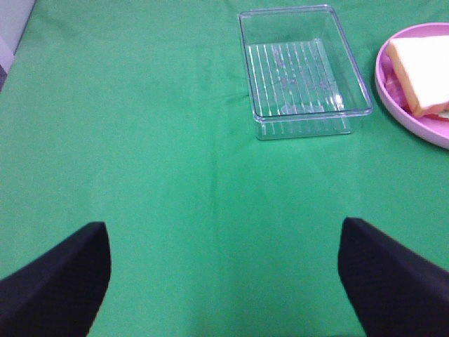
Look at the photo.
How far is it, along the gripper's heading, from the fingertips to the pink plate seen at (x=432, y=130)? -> 27.2 centimetres in the pointing direction.
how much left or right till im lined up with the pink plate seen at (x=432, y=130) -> Estimate: 23.9 centimetres to the right.
